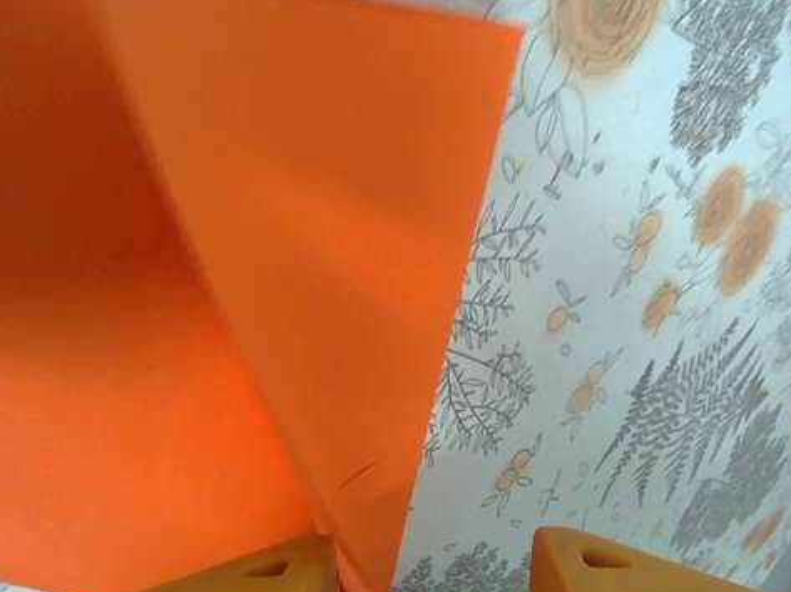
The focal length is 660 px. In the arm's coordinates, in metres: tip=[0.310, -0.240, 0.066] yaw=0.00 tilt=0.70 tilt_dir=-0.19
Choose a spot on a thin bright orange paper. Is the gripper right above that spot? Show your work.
Thin bright orange paper: pixel (206, 209)
Spot straight below the gripper: (281, 410)
Offset right in the picture: about -0.005 m
Offset up in the picture: about 0.041 m
Picture right, in the arm's axes = (cos(yaw), sin(yaw)) = (cos(0.00), sin(0.00)) = (1.000, 0.000)
Picture up, in the arm's axes = (-sin(yaw), cos(yaw)) = (0.000, 1.000)
Move = offset right * picture right + offset up * picture up = -0.005 * (1.000, 0.000) + 0.041 * (0.000, 1.000) = (-0.005, 0.041) m
Goal = tip + move = (0.310, -0.240) + (-0.005, 0.041) = (0.305, -0.199) m
Distance to move = sqrt((-0.005)^2 + 0.041^2) = 0.041 m
Lined up (within 0.02 m)? 0.041 >= 0.02, so no
